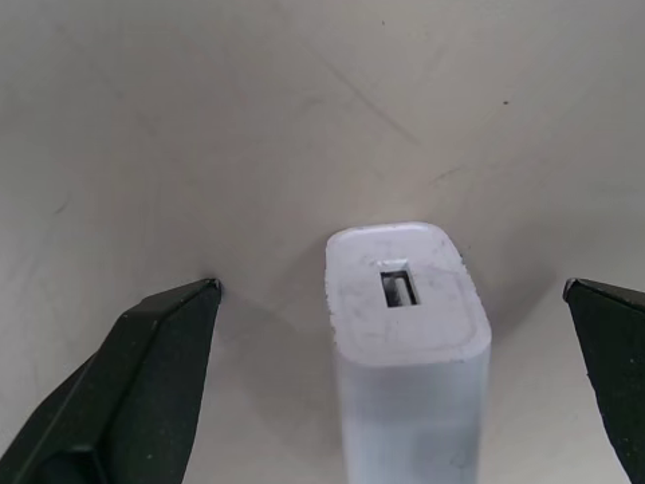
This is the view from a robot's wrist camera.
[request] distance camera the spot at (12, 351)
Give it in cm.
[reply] 10.9 cm
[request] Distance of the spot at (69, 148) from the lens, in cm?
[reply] 9.1 cm
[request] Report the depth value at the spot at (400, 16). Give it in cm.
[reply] 8.4 cm
